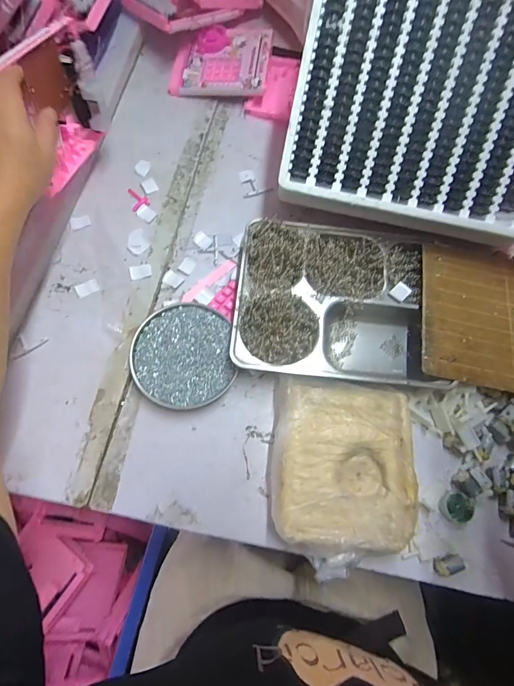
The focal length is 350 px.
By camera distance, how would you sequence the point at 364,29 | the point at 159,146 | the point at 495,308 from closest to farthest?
1. the point at 364,29
2. the point at 495,308
3. the point at 159,146

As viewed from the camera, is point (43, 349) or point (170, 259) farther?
point (170, 259)

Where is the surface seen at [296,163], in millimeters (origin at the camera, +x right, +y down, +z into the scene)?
(50, -227, 450)

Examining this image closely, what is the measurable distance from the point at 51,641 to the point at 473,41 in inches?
42.95

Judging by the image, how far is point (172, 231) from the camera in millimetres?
522

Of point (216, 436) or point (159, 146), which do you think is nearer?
point (216, 436)

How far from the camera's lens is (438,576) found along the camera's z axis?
40.0cm

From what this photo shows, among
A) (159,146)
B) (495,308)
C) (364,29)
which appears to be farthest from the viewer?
(159,146)

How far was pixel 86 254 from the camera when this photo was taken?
1.659 feet

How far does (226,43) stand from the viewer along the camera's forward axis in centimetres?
59.7

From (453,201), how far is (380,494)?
37.1 centimetres

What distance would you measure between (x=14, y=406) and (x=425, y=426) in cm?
51.9

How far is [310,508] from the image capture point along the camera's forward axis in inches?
15.71

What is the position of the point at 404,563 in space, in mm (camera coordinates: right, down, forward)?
(167, 251, 403)

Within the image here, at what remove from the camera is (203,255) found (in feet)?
1.70

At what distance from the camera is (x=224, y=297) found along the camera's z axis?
1.615 ft

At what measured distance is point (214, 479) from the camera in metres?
0.43

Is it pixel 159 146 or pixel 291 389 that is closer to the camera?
pixel 291 389

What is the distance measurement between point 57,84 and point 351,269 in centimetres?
42.7

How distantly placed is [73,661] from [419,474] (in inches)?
29.48

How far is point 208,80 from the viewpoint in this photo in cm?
58.1

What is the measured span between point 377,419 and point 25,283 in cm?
48.8

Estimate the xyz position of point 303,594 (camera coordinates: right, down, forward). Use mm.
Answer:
(58, 317, 446)
